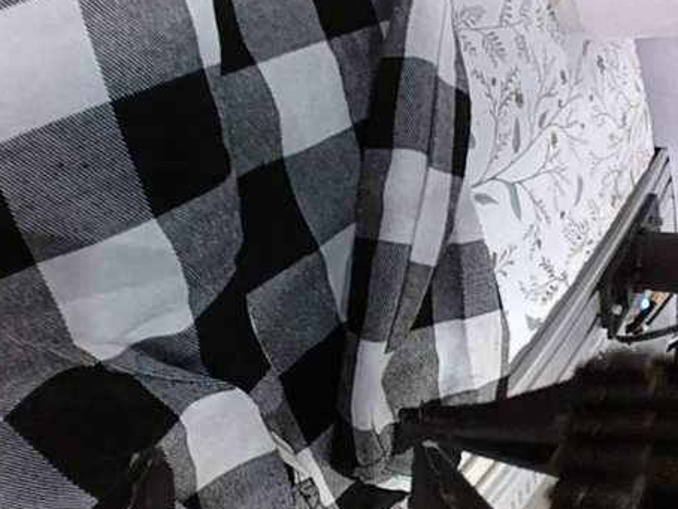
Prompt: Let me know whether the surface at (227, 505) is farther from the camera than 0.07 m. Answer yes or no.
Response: Yes

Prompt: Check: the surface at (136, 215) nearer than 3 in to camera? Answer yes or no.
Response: No

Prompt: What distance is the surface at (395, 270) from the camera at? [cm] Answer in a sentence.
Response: The surface at (395, 270) appears at a camera distance of 19.9 cm.

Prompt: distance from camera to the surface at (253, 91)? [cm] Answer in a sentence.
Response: In this image, the depth of the surface at (253, 91) is roughly 17.3 cm.

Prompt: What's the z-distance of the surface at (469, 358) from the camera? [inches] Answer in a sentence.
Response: In camera coordinates, the surface at (469, 358) has a depth of 9.7 in.

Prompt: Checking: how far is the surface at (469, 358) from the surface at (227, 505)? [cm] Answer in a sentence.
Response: In the real scene, the surface at (469, 358) and the surface at (227, 505) are separated by 13.6 cm, point to point.

